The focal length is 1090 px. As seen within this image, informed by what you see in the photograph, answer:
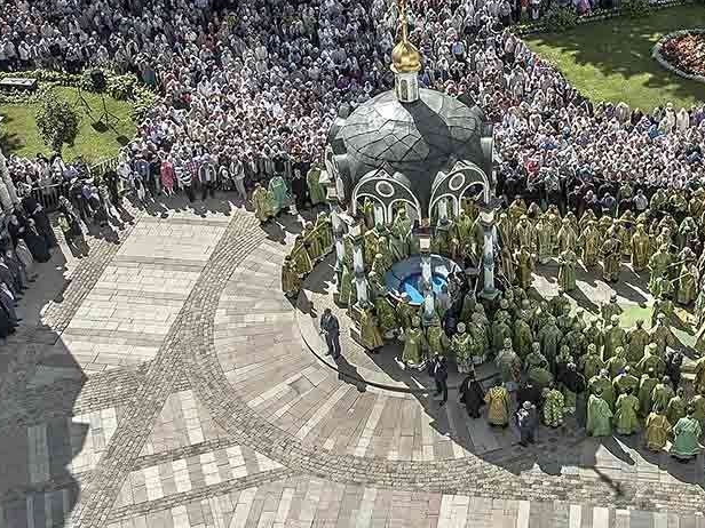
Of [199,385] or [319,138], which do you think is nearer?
[199,385]

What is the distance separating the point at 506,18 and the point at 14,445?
2255 centimetres

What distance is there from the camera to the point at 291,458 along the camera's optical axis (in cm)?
2142

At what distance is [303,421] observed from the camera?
73.0ft

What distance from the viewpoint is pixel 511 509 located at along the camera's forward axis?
64.7ft

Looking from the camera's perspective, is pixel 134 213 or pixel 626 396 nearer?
pixel 626 396

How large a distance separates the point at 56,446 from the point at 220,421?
3.20m

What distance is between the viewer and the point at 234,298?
85.7 ft

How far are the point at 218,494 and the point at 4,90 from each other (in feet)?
65.9

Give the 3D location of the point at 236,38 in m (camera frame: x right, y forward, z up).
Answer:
(-3.68, 35.20, 7.23)

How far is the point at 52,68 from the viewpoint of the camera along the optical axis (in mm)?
36955

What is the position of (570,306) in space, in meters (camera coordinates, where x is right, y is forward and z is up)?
(4.70, 23.15, -0.93)

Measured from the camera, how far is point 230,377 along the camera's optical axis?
2370cm

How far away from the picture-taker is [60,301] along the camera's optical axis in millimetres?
26660

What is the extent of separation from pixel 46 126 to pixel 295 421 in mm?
13257

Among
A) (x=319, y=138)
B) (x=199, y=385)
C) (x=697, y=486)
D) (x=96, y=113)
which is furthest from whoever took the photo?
(x=96, y=113)

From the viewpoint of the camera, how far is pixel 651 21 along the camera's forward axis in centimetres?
3712

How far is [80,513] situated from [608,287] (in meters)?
12.3

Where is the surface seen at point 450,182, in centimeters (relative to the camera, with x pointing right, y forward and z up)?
(196, 2168, 164)

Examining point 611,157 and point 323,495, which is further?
point 611,157

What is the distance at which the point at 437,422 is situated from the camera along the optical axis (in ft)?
71.4

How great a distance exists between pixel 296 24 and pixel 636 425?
782 inches

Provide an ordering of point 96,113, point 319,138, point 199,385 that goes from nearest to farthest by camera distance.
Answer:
point 199,385
point 319,138
point 96,113
